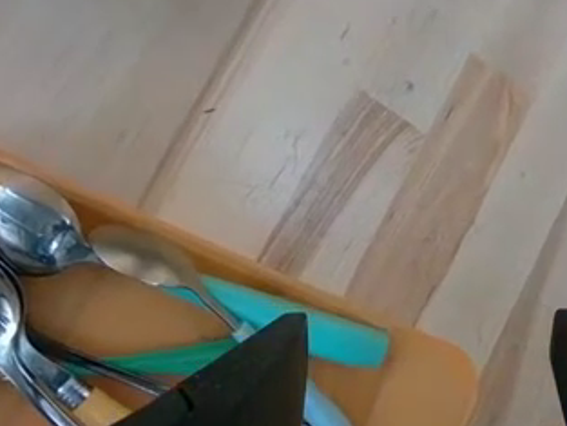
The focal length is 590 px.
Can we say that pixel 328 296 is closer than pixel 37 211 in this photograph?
No

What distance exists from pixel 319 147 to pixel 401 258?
0.217 ft

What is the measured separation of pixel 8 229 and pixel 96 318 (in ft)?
0.160

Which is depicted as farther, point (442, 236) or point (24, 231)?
point (442, 236)

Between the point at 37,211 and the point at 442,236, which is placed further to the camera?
the point at 442,236

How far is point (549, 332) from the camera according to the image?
29.7 cm

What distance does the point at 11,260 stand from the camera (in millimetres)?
238

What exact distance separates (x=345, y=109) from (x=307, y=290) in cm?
8.6

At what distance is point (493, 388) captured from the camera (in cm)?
29.1

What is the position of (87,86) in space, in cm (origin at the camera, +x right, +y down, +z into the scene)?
(-7.8, -5.1, 25.6)

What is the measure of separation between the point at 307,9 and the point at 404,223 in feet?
0.358

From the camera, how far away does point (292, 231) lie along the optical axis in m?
0.271

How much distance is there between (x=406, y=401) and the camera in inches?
11.11

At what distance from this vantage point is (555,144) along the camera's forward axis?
0.296 metres

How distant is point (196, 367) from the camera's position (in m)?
0.260

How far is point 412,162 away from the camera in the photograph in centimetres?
28.1

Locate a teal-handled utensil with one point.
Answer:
(319, 345)

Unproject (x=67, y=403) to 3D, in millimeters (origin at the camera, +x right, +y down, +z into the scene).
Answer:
(-83, 75, 242)
